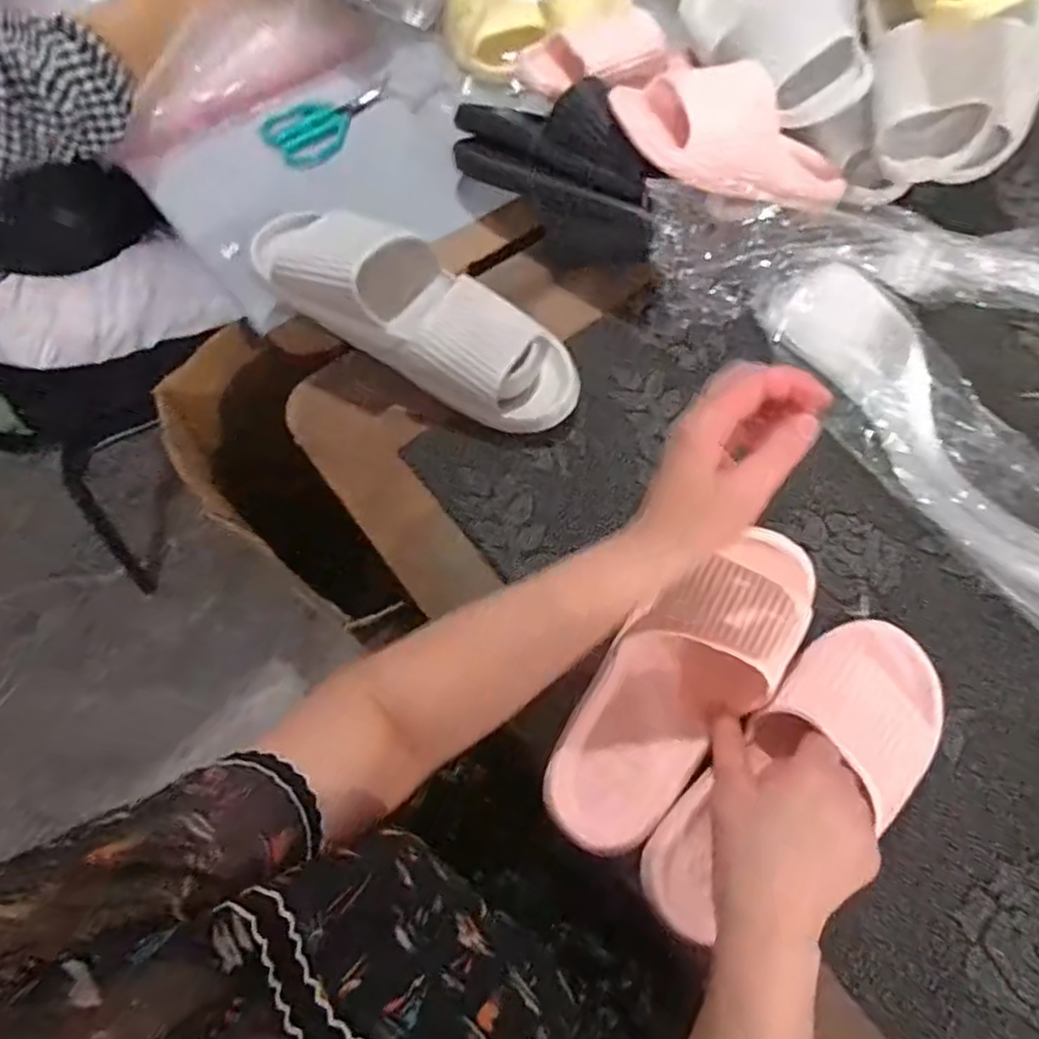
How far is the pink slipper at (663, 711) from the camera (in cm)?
46.4
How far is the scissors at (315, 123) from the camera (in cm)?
72.0
